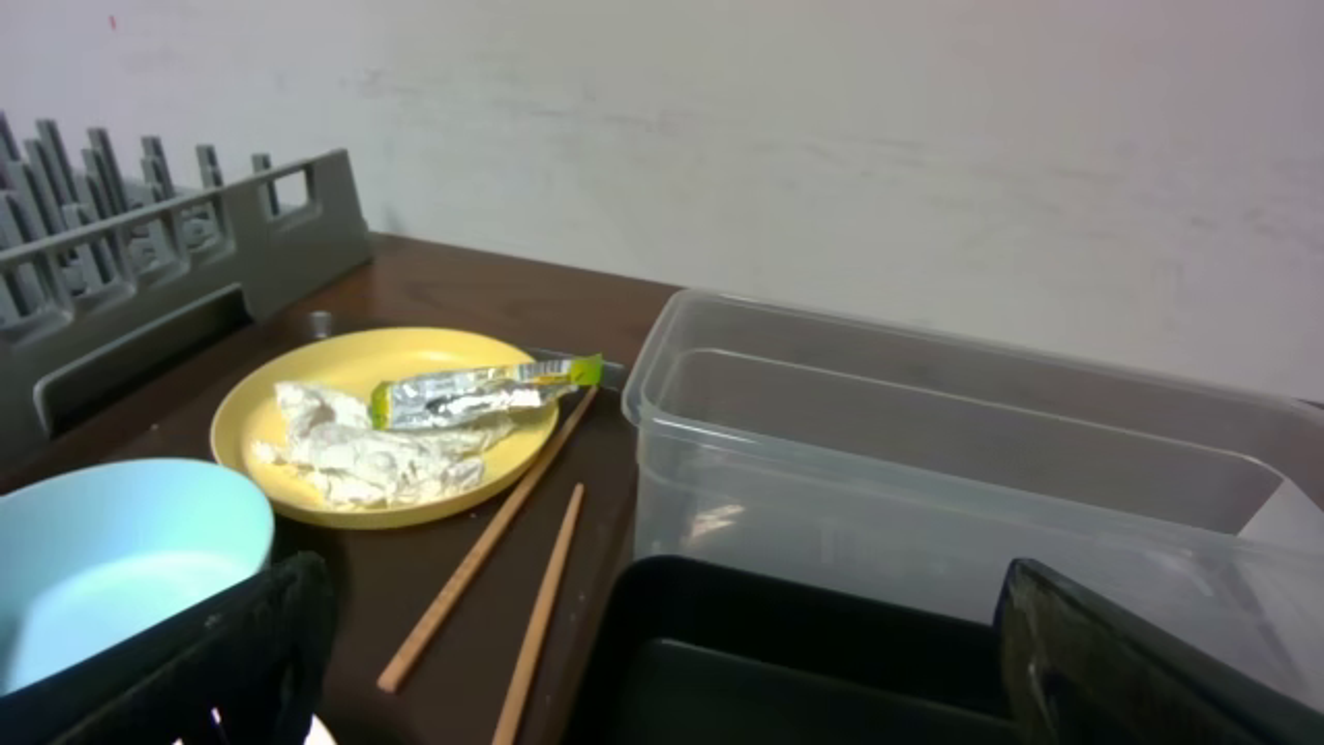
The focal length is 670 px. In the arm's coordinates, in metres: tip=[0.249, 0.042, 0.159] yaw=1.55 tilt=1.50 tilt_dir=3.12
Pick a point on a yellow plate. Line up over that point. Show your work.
Yellow plate: at (352, 361)
Going straight down, the gripper lands: below the picture
Gap right in the picture ≈ -0.192 m
Gap up in the picture ≈ 0.313 m
Picture right, in the arm's axes = (cos(yaw), sin(yaw)) = (cos(1.55), sin(1.55)) = (0.021, 1.000)
Picture up, in the arm's axes = (-sin(yaw), cos(yaw)) = (-1.000, 0.021)
Move = gap right × picture right + gap up × picture up = -0.192 × (0.021, 1.000) + 0.313 × (-1.000, 0.021) = (-0.317, -0.185) m
New position = tip + move = (0.249, 0.042) + (-0.317, -0.185) = (-0.068, -0.143) m
Length of the move = √((-0.317)² + (-0.185)²) = 0.367 m
Lined up to begin with (within 0.02 m)? 0.367 ≥ 0.02, so no
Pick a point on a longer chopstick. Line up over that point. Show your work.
Longer chopstick: at (435, 617)
Going straight down, the gripper lands: below the picture
Gap right in the picture ≈ -0.086 m
Gap up in the picture ≈ 0.131 m
Picture right, in the arm's axes = (cos(yaw), sin(yaw)) = (cos(1.55), sin(1.55)) = (0.021, 1.000)
Picture up, in the arm's axes = (-sin(yaw), cos(yaw)) = (-1.000, 0.021)
Move = gap right × picture right + gap up × picture up = -0.086 × (0.021, 1.000) + 0.131 × (-1.000, 0.021) = (-0.133, -0.083) m
New position = tip + move = (0.249, 0.042) + (-0.133, -0.083) = (0.116, -0.041) m
Length of the move = √((-0.133)² + (-0.083)²) = 0.157 m
Lined up to begin with (within 0.02 m)? 0.157 ≥ 0.02, so no
